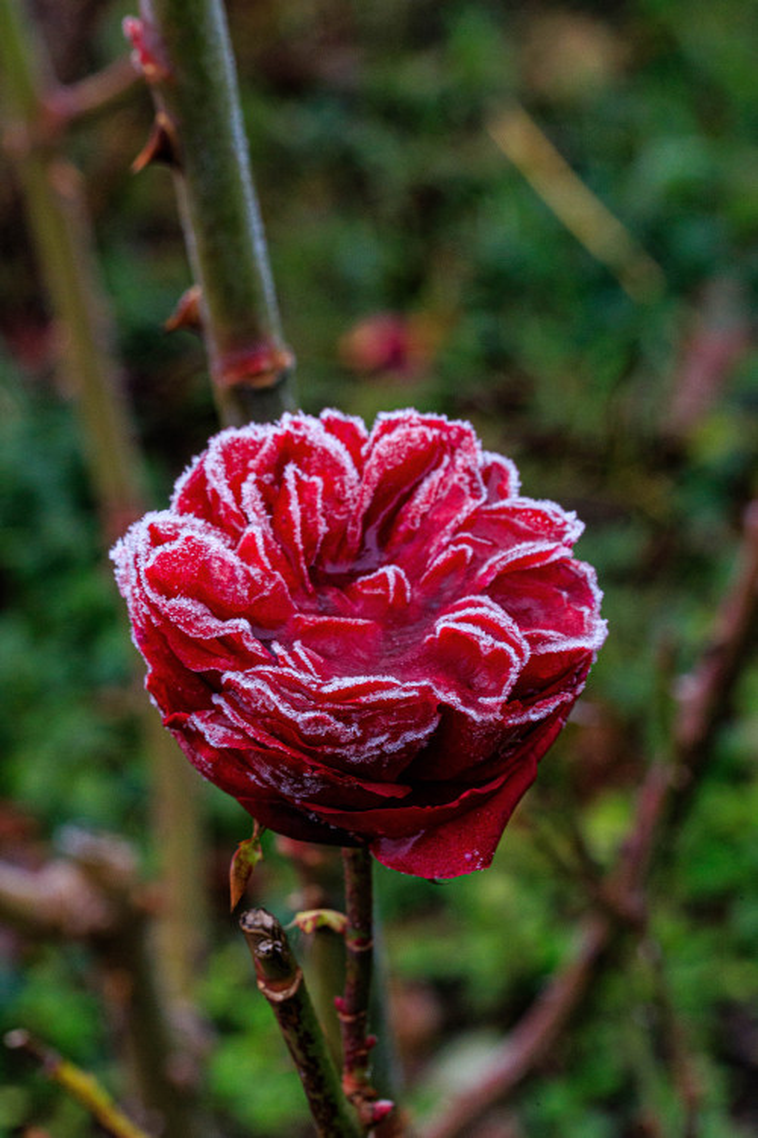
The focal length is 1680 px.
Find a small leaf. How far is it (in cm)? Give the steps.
Pixel: (244, 865)
Opposite edges: (231, 908), (256, 823)
Size in the image = sqrt((256 - 231)^2 + (908 - 823)^2) = 89 px
Actual size ≈ 1.2 cm
Depth = focal length * actual size / size in the image = 1680 * 1.2 / 89 = 22.7 cm
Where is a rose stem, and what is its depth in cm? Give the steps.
Pixel: (358, 980)
Opposite edges: (358, 850), (364, 1120)
Size in the image = sqrt((364 - 358)^2 + (1120 - 850)^2) = 270 px
Actual size ≈ 4.1 cm
Depth = focal length * actual size / size in the image = 1680 * 4.1 / 270 = 25.5 cm
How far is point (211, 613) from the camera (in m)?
0.238
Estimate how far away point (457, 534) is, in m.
0.251
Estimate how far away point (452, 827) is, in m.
0.233
